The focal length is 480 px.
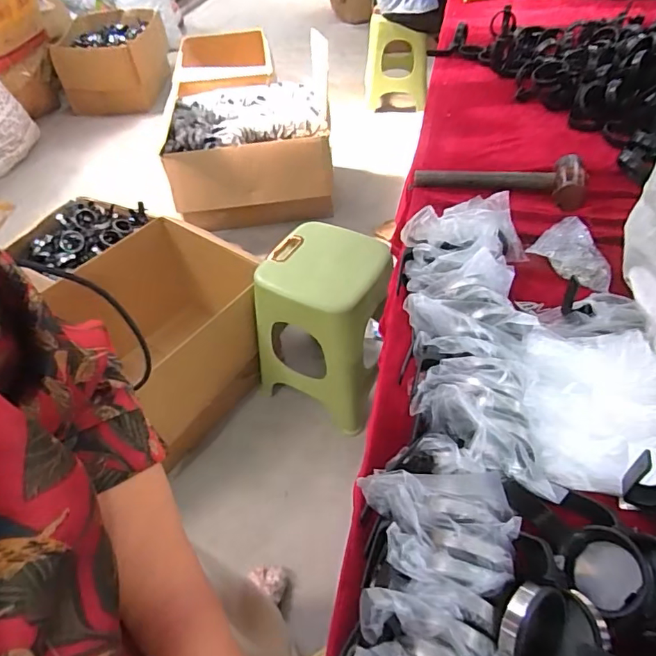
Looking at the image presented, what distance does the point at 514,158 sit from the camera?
99.2 cm

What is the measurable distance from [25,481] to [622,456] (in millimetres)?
540

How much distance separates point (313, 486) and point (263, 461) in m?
0.156

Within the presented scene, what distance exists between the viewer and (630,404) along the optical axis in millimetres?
526

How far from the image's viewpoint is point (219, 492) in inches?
50.03

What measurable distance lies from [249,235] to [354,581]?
1.777 m

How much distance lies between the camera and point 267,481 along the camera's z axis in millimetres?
1295

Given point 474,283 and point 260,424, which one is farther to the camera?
point 260,424

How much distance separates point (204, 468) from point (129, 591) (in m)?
1.092

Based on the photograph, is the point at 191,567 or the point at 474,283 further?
the point at 474,283

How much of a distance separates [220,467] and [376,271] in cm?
67.4

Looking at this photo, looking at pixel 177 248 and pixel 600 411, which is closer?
pixel 600 411

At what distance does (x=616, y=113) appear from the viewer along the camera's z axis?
101.1 cm

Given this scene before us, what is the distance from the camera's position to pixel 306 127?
1.848 metres

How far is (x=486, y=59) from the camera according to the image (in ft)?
4.339

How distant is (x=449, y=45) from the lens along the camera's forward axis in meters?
1.412

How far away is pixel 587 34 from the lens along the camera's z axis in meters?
1.300

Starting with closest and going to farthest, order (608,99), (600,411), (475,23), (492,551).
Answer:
(492,551) < (600,411) < (608,99) < (475,23)

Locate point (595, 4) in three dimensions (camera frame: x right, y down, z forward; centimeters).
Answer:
(93.3, -113.0, 169.4)

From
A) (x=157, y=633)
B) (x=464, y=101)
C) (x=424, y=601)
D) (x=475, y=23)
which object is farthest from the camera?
(x=475, y=23)

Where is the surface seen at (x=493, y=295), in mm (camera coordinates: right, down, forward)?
(202, -40, 595)

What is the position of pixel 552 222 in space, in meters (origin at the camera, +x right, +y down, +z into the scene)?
(0.377, -0.177, 0.816)

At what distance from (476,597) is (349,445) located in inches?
38.35
